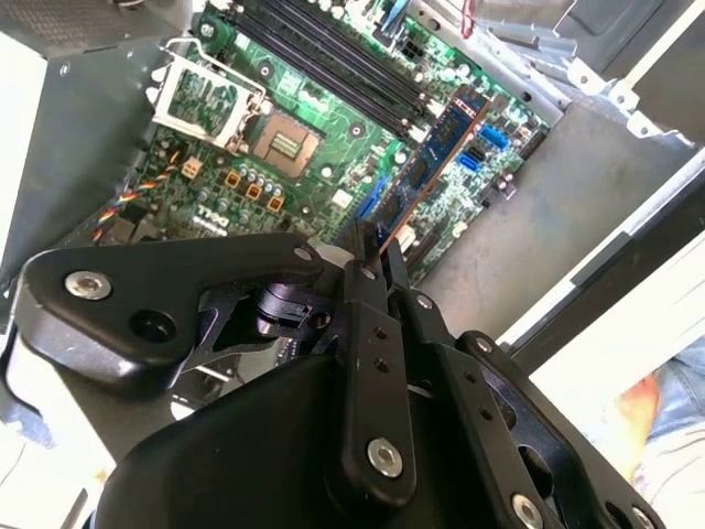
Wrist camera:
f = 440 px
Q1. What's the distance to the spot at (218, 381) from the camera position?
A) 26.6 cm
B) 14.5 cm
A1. A)

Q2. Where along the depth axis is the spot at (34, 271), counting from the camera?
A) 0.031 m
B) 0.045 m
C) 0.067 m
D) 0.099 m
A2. C)

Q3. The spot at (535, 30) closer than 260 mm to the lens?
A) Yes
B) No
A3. A)

